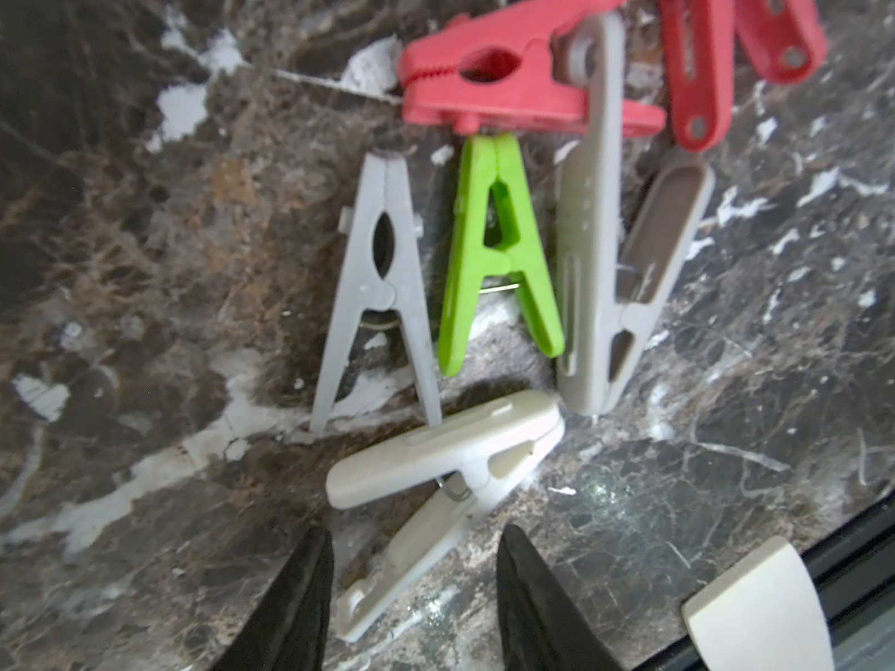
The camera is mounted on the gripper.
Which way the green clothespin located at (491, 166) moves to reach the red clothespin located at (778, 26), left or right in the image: right.
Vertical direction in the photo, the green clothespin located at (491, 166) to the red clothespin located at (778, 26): up.
